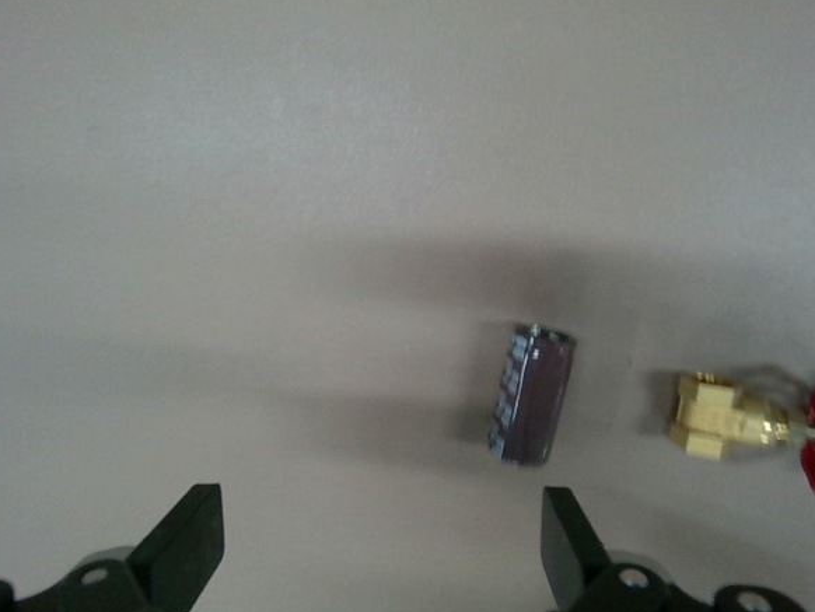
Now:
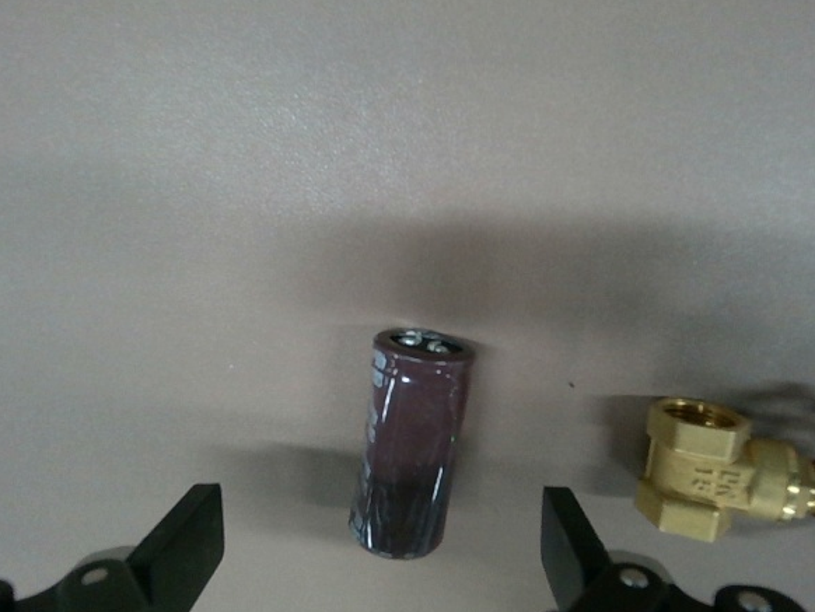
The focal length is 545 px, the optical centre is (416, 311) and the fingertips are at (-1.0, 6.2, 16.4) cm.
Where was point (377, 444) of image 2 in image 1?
[519, 397]
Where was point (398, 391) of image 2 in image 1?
[532, 365]
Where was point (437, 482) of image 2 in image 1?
[552, 421]
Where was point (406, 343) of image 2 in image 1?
[534, 333]
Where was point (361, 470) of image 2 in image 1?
[498, 415]
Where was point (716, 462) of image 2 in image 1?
[721, 408]
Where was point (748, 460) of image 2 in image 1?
[741, 407]
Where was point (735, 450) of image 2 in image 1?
[734, 401]
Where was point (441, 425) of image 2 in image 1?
[557, 385]
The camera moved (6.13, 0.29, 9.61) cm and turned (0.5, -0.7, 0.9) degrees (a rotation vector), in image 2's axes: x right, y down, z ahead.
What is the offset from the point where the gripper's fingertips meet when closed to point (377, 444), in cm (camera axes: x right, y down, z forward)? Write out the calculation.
In image 1: (519, 397)
Lens distortion: small
With the camera's turn undone = (519, 397) rotated by (-0.5, 0.7, -0.9) degrees = (527, 400)
Shift in x = 527 - 377 = 150 px
Pixels from centre = 527 - 416 = 111 px
Depth = (focal length * move right - pixels from centre * move ahead) / shift = (545 * 6.13 - 111 * 9.61) / 150 = (3340.85 - 1066.71) / 150 = 2274.14 / 150 = 15.2 cm
Right of the camera = (x - centre x) * depth / focal length = (377 - 416) * 15.2 / 545 = -1.1 cm
Down from the camera = (y - centre y) * depth / focal length = (444 - 311) * 15.2 / 545 = 3.7 cm
From the fingertips = (right, down, depth) - fingertips = (-1.1, 3.7, 15.2) - (-1.0, 6.2, 16.4) = (-0.1, -2.5, -1.2) cm
Between the fingers? no
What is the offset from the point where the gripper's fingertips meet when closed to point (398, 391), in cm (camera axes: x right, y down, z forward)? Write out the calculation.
In image 1: (532, 365)
Lens distortion: small
With the camera's turn undone = (532, 365) rotated by (-0.5, 0.7, -0.9) degrees = (540, 368)
Shift in x = 540 - 398 = 142 px
Pixels from centre = 540 - 416 = 124 px
Depth = (focal length * move right - pixels from centre * move ahead) / shift = (545 * 6.13 - 124 * 9.61) / 142 = (3340.85 - 1191.64) / 142 = 2149.21 / 142 = 15.1 cm
Right of the camera = (x - centre x) * depth / focal length = (398 - 416) * 15.1 / 545 = -0.5 cm
Down from the camera = (y - centre y) * depth / focal length = (391 - 311) * 15.1 / 545 = 2.2 cm
From the fingertips = (right, down, depth) - fingertips = (-0.5, 2.2, 15.1) - (-1.0, 6.2, 16.4) = (0.5, -4.0, -1.3) cm
Between the fingers? no
